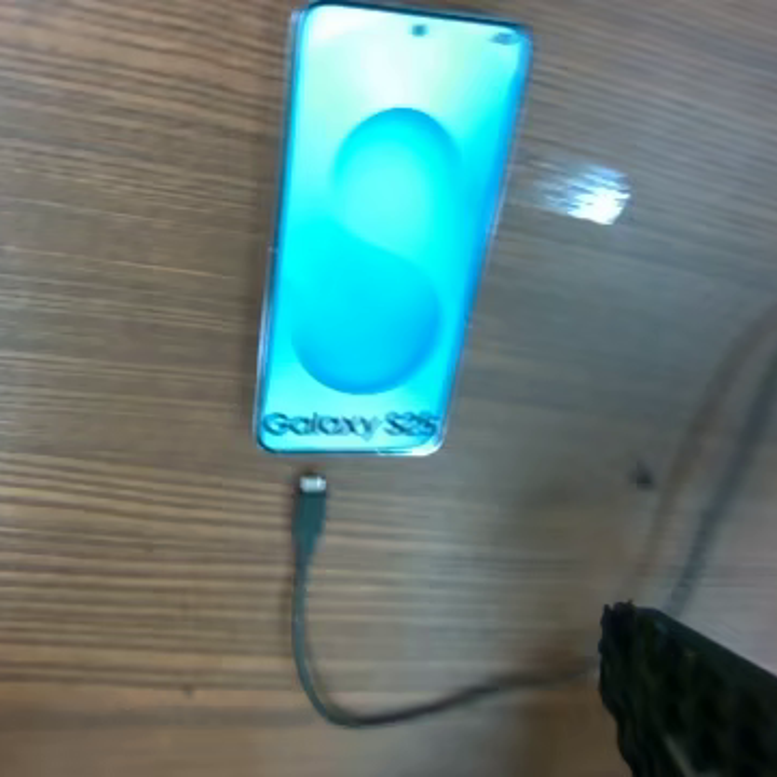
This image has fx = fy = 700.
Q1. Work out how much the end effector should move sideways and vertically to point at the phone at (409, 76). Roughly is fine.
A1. Right 3 centimeters, up 7 centimeters.

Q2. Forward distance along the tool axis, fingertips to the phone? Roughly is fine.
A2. 15 centimeters.

